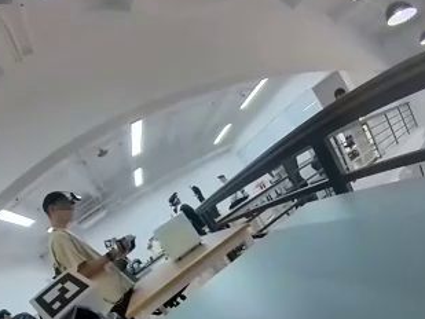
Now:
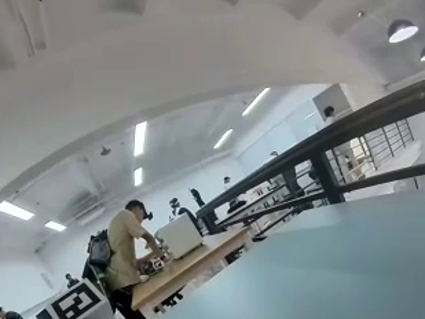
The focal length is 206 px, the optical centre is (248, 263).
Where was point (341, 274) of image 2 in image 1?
[360, 287]
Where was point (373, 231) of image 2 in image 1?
[395, 225]
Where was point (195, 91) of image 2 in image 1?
[189, 84]
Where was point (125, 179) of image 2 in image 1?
[126, 180]
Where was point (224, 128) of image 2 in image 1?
[223, 122]
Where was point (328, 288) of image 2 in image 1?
[342, 308]
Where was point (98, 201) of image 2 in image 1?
[100, 203]
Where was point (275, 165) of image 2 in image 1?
[274, 154]
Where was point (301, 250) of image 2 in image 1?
[306, 251]
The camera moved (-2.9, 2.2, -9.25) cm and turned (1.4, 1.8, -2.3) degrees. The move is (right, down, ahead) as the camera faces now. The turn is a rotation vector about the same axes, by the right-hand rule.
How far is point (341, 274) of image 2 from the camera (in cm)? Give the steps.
In image 1: (360, 287)
Lens distortion: too large to triangulate
Depth ~ 33.2 cm
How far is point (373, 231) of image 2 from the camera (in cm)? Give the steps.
In image 1: (395, 225)
Lens distortion: too large to triangulate
Depth ~ 40.2 cm
